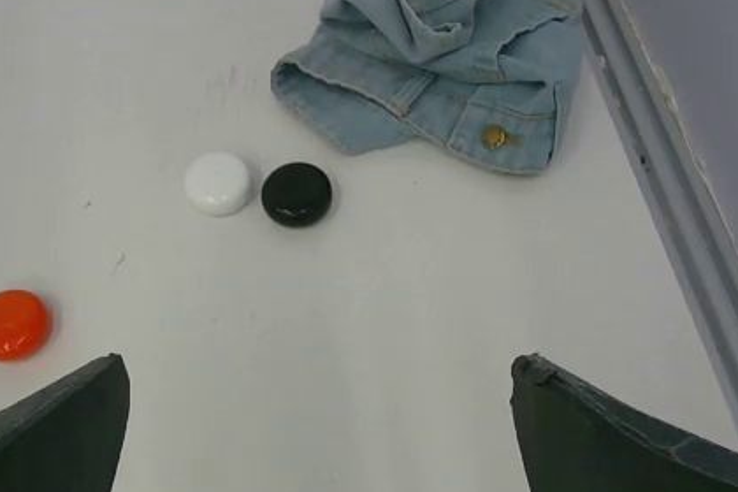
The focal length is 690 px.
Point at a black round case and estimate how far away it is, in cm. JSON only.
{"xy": [297, 195], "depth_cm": 46.7}
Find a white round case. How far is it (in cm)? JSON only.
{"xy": [220, 181], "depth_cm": 48.1}
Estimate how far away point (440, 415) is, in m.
0.411
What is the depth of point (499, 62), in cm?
46.1
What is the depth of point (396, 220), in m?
0.474
